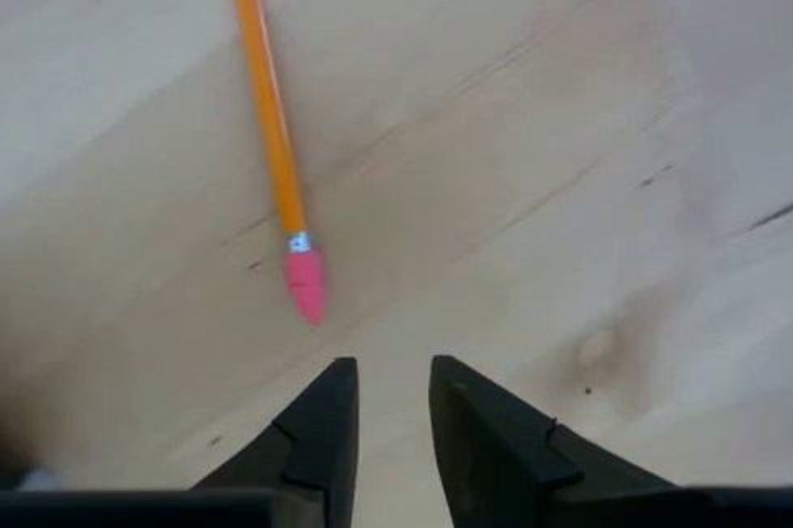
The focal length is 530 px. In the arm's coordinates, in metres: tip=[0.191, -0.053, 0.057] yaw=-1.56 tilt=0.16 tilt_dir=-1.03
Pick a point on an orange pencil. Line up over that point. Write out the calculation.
Orange pencil: pixel (275, 133)
Spot straight below the gripper: (345, 297)
Offset right in the picture: about -0.020 m
Offset up in the picture: about 0.052 m
Picture right, in the arm's axes = (cos(yaw), sin(yaw)) = (cos(-1.56), sin(-1.56)) = (0.011, -1.000)
Picture up, in the arm's axes = (-sin(yaw), cos(yaw)) = (1.000, 0.011)
Move = offset right * picture right + offset up * picture up = -0.020 * (0.011, -1.000) + 0.052 * (1.000, 0.011) = (0.052, 0.021) m
Target = tip + move = (0.191, -0.053) + (0.052, 0.021) = (0.243, -0.032) m
Distance to move = sqrt(0.052^2 + 0.021^2) = 0.056 m
Lined up before moving (within 0.02 m)? 0.056 >= 0.02, so no
